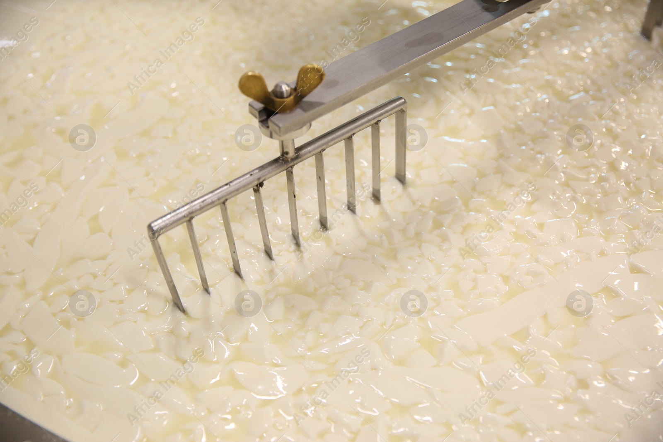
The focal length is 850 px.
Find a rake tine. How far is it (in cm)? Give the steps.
Position in the image: (375, 159)
Edge pixels: (375, 122), (376, 200)
Size in pixels = sqrt((376 - 375)^2 + (200 - 122)^2) = 78 px
Physical size ≈ 6.8 cm
Distance = focal length * physical size / size in pixels = 850 * 6.8 / 78 = 74.1 cm
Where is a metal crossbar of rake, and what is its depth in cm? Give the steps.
Position in the image: (288, 168)
Edge pixels: (157, 258), (406, 120)
Size in pixels = sqrt((406 - 157)^2 + (258 - 120)^2) = 285 px
Physical size ≈ 23.0 cm
Distance = focal length * physical size / size in pixels = 850 * 23.0 / 285 = 68.6 cm
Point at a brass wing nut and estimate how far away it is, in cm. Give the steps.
Position in the image: (281, 88)
Edge pixels: (242, 92), (324, 78)
Size in pixels = sqrt((324 - 242)^2 + (92 - 78)^2) = 83 px
Physical size ≈ 6.1 cm
Distance = focal length * physical size / size in pixels = 850 * 6.1 / 83 = 62.5 cm
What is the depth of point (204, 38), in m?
0.937
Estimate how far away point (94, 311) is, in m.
0.693
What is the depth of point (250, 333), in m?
0.678
